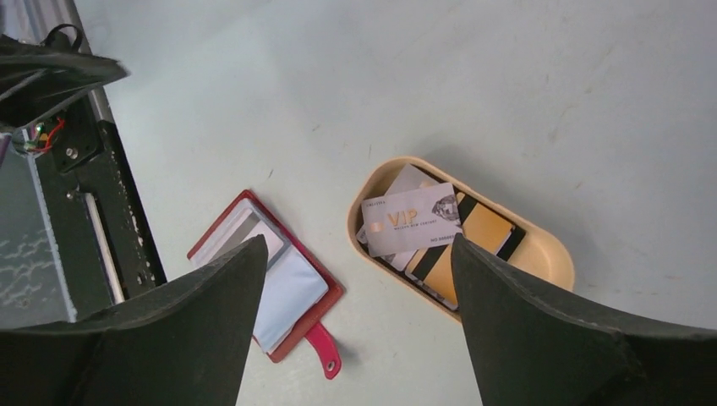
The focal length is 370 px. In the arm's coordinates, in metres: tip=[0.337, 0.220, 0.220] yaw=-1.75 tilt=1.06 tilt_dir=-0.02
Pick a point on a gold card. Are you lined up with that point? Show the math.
Gold card: at (478, 233)
Spot straight below the gripper: (412, 250)
Offset right in the picture ≈ 0.057 m
Offset up in the picture ≈ 0.015 m
Picture right, in the arm's axes = (cos(yaw), sin(yaw)) = (cos(-1.75), sin(-1.75)) = (-0.178, -0.984)
Picture up, in the arm's axes = (-sin(yaw), cos(yaw)) = (0.984, -0.178)
Move = offset right * picture right + offset up * picture up = 0.057 * (-0.178, -0.984) + 0.015 * (0.984, -0.178) = (0.005, -0.059) m
New position = tip + move = (0.337, 0.220) + (0.005, -0.059) = (0.342, 0.161) m
Length of the move = sqrt(0.005^2 + (-0.059)^2) = 0.059 m
Lined up (within 0.02 m)? 0.059 >= 0.02, so no
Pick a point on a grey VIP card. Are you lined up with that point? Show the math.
Grey VIP card: at (412, 222)
Spot straight below the gripper: (412, 250)
Offset right in the picture ≈ 0.000 m
Offset up in the picture ≈ 0.025 m
Picture right, in the arm's axes = (cos(yaw), sin(yaw)) = (cos(-1.75), sin(-1.75)) = (-0.178, -0.984)
Picture up, in the arm's axes = (-sin(yaw), cos(yaw)) = (0.984, -0.178)
Move = offset right * picture right + offset up * picture up = 0.000 * (-0.178, -0.984) + 0.025 * (0.984, -0.178) = (0.025, -0.004) m
New position = tip + move = (0.337, 0.220) + (0.025, -0.004) = (0.362, 0.216) m
Length of the move = sqrt(0.025^2 + (-0.004)^2) = 0.025 m
Lined up (within 0.02 m)? 0.025 >= 0.02, so no
